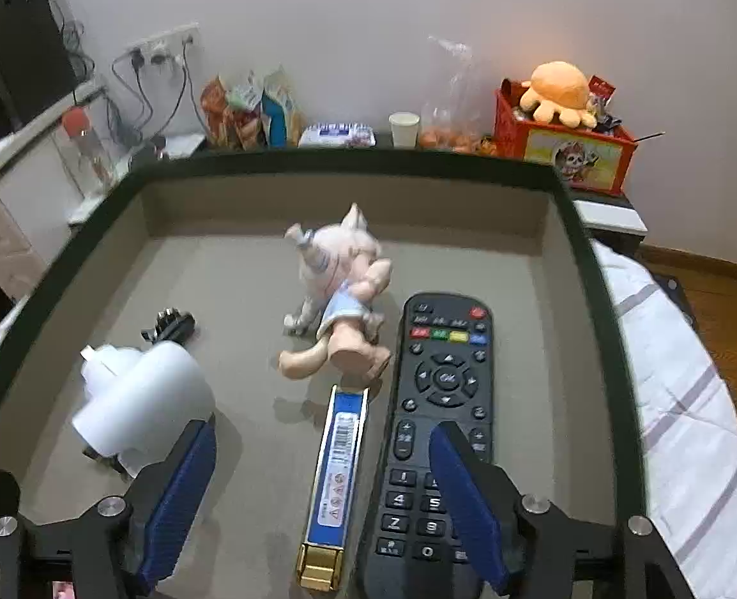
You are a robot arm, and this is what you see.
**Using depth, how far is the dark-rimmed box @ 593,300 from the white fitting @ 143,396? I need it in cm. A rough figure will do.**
19

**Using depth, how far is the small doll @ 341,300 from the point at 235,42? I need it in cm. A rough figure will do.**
102

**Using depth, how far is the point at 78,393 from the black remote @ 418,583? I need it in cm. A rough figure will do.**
20

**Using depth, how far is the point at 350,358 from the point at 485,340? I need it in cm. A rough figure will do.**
7

